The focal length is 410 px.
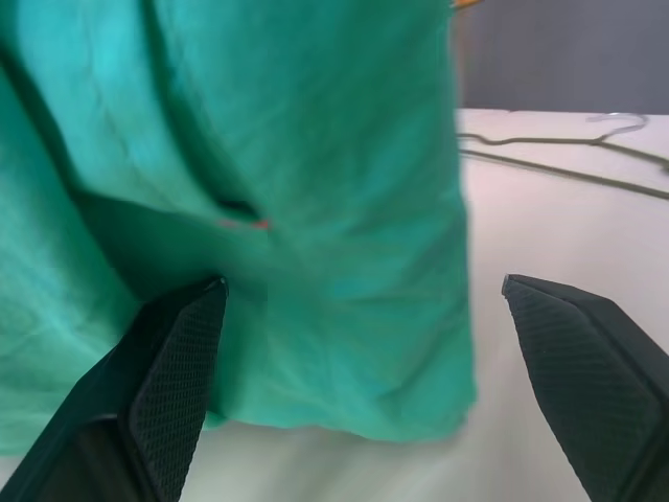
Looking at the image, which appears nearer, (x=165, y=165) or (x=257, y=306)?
(x=165, y=165)

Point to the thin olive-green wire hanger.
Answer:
(569,167)

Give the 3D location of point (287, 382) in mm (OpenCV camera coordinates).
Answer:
(-13, 35, 113)

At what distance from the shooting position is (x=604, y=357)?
0.067 metres

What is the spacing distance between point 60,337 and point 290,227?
51 mm

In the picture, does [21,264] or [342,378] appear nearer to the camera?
[21,264]

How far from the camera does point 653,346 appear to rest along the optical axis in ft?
0.211

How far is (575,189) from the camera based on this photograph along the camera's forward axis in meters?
0.335

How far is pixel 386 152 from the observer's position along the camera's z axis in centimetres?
6.9

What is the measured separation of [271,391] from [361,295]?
0.143 feet

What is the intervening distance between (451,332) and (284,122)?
68mm

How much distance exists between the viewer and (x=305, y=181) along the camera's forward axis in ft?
0.223

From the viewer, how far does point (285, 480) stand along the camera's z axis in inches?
5.52

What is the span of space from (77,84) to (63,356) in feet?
0.181

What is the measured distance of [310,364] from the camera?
0.357 feet

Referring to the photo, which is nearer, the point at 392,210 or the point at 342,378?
the point at 392,210

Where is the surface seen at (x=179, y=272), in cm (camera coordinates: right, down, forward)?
(-3.5, 0.4, 9.3)

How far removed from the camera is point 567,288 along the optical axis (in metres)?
0.085
